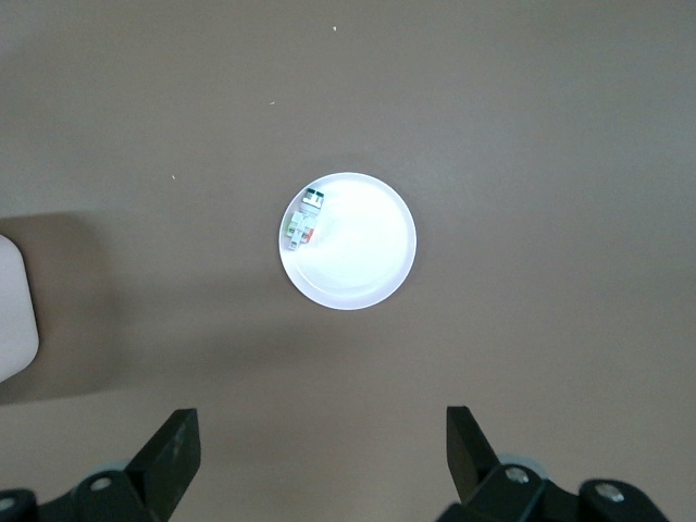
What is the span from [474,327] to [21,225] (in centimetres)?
64.4

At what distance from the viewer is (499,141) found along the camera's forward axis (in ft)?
1.88

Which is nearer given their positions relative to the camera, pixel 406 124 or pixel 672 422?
pixel 406 124

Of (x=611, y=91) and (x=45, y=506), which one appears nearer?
(x=45, y=506)

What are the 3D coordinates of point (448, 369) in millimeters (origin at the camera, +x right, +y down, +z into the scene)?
(140, 153, 602)

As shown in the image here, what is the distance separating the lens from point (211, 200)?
22.58 inches

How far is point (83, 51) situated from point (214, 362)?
454 mm

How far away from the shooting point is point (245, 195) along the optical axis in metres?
0.57

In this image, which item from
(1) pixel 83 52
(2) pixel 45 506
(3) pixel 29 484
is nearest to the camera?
(2) pixel 45 506

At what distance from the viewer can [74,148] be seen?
0.56 metres

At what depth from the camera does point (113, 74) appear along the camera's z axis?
55.6 centimetres

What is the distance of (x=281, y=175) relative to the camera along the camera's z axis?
573 millimetres

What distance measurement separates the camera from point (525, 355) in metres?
0.60

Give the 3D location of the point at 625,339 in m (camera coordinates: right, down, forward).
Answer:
(0.398, 0.112, 0.603)

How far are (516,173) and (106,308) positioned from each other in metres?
0.60

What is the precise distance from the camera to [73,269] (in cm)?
57.8

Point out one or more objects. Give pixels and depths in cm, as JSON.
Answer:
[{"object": "plate", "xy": [364, 261], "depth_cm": 58.3}]

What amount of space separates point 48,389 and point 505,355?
0.65 meters
